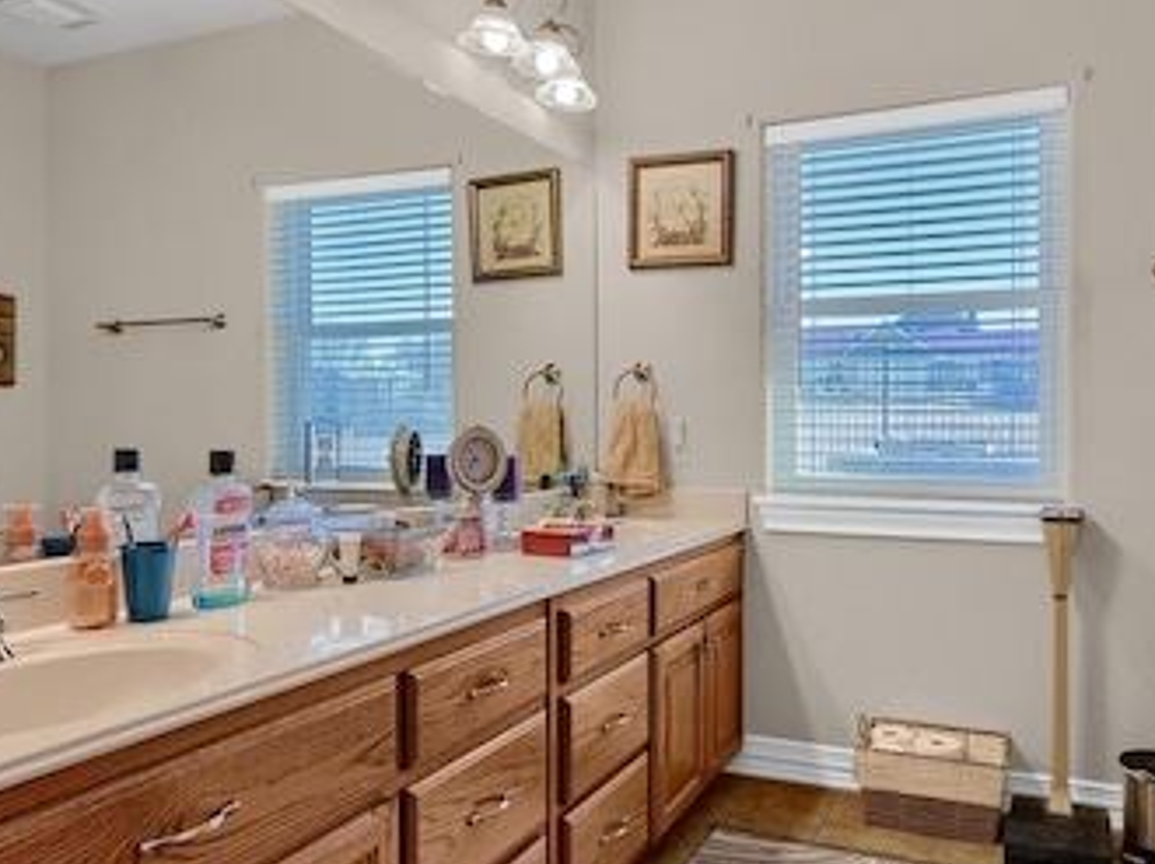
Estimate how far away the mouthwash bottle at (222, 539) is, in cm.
174.9
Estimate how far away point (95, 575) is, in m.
1.505
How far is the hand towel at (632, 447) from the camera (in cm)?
307.4
